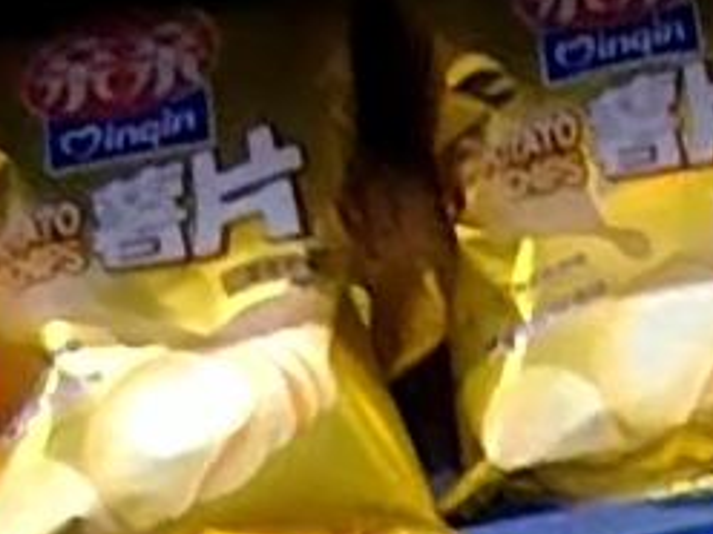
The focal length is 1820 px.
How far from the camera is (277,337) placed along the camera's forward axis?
564 mm

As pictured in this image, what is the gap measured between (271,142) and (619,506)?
0.542ft

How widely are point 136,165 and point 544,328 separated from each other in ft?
0.464

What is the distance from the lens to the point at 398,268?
0.658 m

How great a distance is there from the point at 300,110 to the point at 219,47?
38 millimetres

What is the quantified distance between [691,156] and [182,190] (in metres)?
0.167

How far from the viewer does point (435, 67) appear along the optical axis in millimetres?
615

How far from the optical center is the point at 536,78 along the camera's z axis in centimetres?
59.5

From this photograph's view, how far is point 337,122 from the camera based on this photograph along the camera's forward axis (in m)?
0.596

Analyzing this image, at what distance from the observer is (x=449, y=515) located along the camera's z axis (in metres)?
0.606

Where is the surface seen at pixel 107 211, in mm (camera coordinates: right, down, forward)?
(-79, -18, 581)

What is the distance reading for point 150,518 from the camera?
560 mm

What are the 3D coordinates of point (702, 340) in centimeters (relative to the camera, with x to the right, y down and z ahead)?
(11.0, 2.3, 57.5)

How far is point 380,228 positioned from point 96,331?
0.132m

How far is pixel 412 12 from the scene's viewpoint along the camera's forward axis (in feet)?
2.025

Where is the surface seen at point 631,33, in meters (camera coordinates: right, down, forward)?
(0.089, -0.076, 0.584)

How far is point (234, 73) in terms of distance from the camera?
1.990 ft

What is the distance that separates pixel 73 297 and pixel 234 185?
6.3 centimetres
